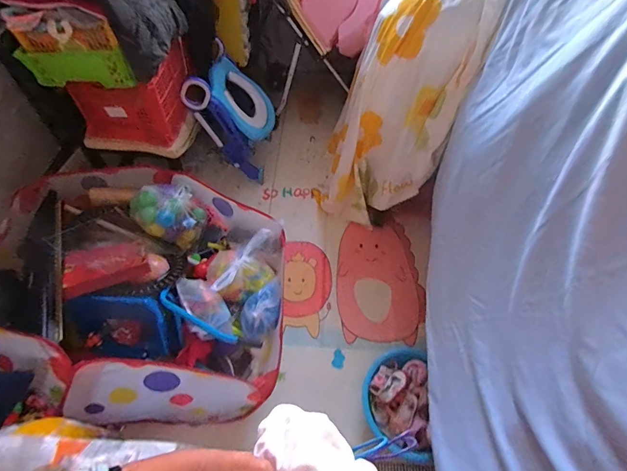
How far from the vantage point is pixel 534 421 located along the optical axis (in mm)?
821

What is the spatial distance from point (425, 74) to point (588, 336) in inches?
38.43

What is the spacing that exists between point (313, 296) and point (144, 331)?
2.421 ft

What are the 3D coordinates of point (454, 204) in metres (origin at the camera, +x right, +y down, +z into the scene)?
(0.467, -0.105, 1.202)

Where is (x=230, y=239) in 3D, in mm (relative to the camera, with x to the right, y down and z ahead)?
(-389, 18, 1651)

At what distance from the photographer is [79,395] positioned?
1138 mm

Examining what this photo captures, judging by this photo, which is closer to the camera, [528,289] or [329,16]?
[528,289]

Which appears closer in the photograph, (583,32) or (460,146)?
(583,32)

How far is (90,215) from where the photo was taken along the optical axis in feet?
5.041

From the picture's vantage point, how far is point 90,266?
1253 millimetres

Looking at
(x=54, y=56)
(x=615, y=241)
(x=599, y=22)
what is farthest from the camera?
(x=54, y=56)

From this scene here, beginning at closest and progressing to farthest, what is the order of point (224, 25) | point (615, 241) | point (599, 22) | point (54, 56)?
point (615, 241), point (599, 22), point (54, 56), point (224, 25)

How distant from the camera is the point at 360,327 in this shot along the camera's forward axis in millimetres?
1604

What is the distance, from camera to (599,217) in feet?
2.307

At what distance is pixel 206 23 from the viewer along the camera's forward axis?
1.478 m

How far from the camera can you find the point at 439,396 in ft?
3.661

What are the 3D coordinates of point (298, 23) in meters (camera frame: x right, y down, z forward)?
(-0.077, -1.043, 1.732)

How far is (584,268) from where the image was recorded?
0.724m

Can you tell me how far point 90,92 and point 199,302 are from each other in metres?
0.890

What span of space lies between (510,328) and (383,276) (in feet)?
2.877

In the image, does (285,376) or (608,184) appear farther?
(285,376)

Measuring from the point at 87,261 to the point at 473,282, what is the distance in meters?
1.331

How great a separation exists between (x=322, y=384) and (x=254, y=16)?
1.781 metres
